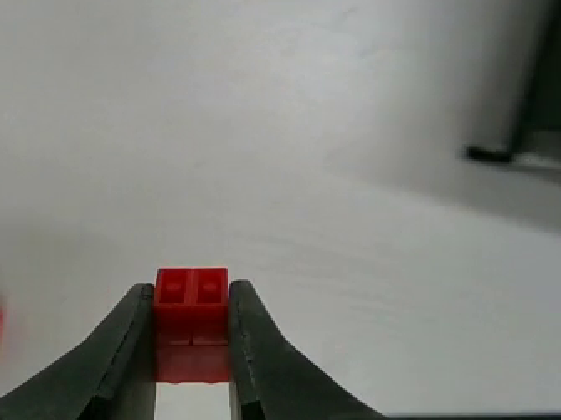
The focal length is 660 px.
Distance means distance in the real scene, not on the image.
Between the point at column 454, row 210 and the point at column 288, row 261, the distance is 7.6 centimeters.
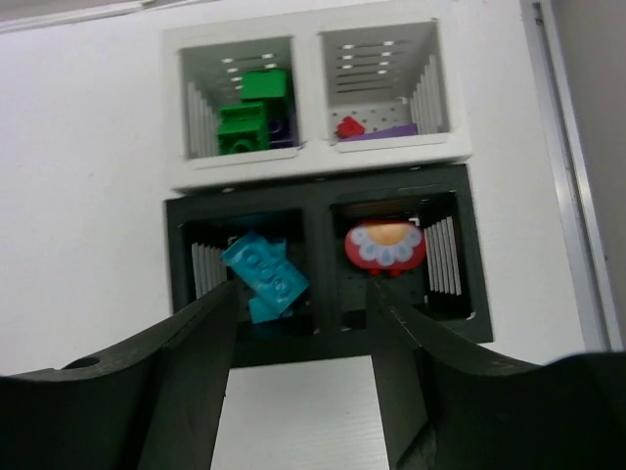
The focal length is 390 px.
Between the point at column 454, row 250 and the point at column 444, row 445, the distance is 19.3 centimeters.
